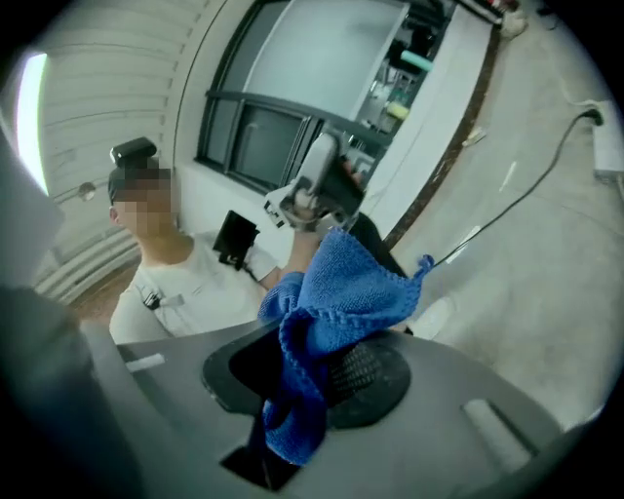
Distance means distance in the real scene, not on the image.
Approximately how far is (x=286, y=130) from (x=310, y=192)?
1.428 metres

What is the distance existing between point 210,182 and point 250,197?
1.807 ft

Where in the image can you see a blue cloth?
(335, 292)

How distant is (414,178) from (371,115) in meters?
0.621

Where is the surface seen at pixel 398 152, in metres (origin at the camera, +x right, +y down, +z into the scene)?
(0.535, -0.567, 0.720)

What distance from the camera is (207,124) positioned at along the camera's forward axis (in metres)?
1.340

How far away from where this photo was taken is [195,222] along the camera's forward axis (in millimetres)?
1770

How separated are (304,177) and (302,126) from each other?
1.248 m

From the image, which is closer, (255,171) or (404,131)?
(404,131)

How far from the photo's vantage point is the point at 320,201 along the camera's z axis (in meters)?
0.217

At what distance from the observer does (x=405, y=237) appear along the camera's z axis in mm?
948

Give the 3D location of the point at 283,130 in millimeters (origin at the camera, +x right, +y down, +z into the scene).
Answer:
(-249, -1108, 1176)

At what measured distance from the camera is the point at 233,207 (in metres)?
1.445

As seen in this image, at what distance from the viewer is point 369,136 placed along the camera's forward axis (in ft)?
2.869

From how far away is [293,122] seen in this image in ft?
3.657

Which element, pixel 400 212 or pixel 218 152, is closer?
pixel 400 212

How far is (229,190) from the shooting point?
1357 millimetres
